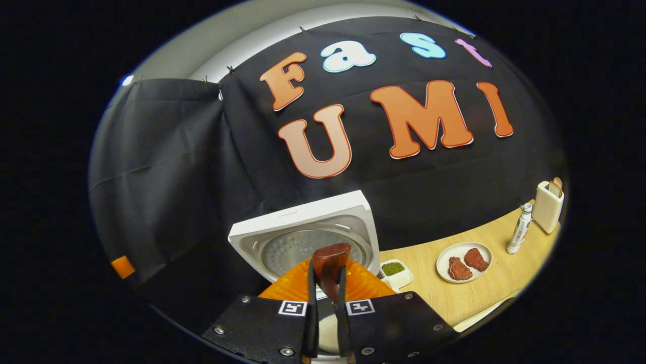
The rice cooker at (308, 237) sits 23.0 cm from the camera.
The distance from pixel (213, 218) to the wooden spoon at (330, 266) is 61.2 cm.
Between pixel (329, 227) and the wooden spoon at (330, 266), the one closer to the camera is the wooden spoon at (330, 266).
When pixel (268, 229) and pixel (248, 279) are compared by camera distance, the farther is pixel (248, 279).
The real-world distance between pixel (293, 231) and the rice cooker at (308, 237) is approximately 2.6 cm.
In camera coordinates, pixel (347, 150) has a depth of 63.1 cm.
